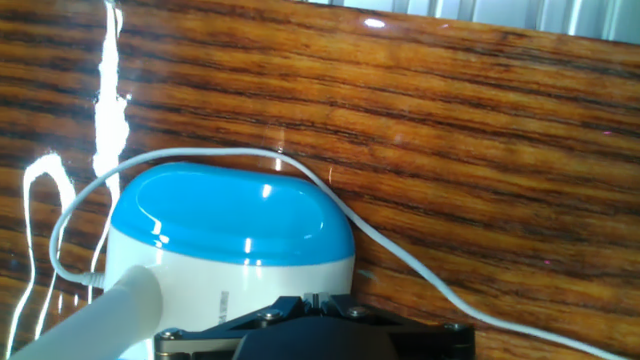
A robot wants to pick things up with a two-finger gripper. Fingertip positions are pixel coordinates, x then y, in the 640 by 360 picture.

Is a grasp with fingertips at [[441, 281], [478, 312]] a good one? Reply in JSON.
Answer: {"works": false, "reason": "too_narrow"}

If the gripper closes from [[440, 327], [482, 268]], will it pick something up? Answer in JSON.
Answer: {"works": true}

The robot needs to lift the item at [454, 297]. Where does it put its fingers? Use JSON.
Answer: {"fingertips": [[447, 316], [472, 276]]}

